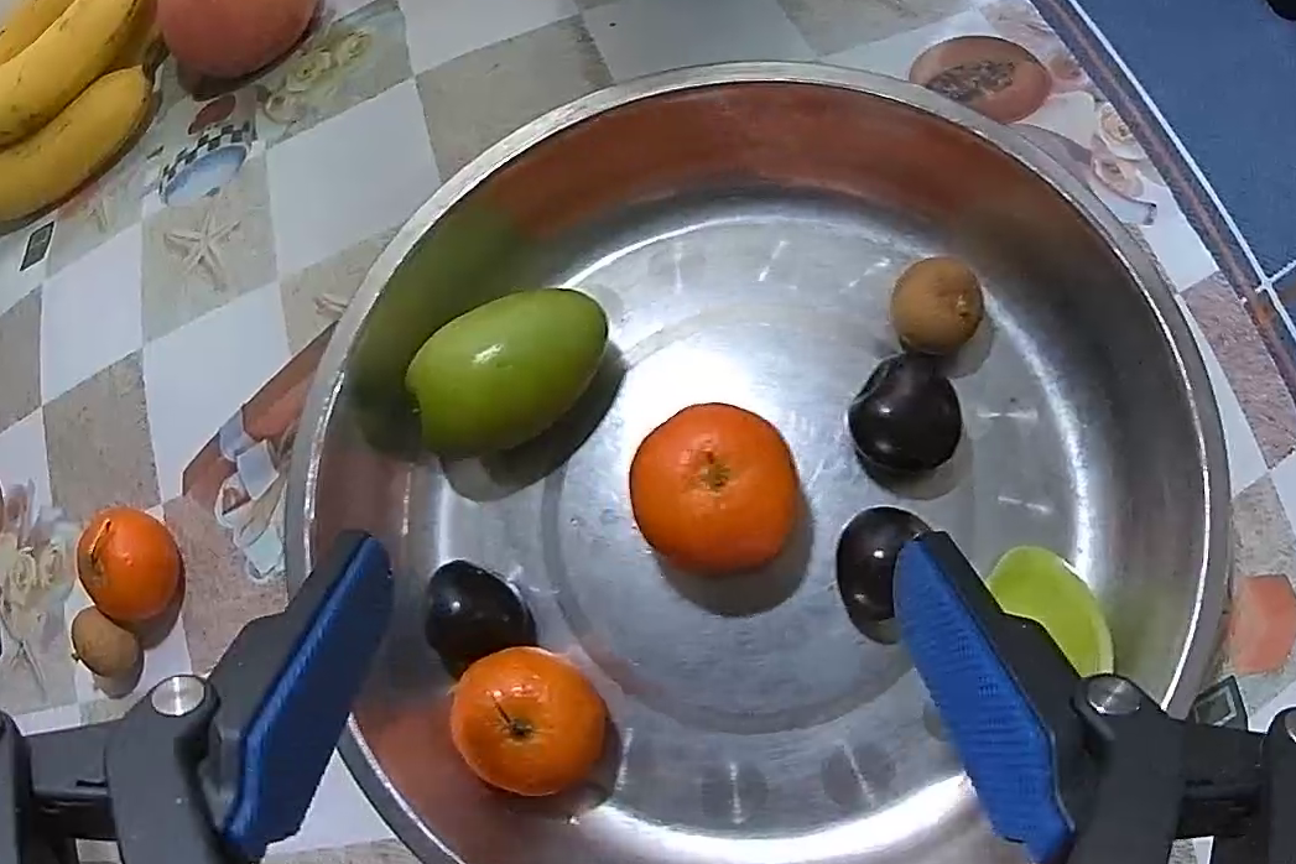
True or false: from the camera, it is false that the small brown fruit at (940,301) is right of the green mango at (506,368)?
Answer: false
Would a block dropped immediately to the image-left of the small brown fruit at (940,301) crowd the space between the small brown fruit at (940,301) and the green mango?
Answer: yes
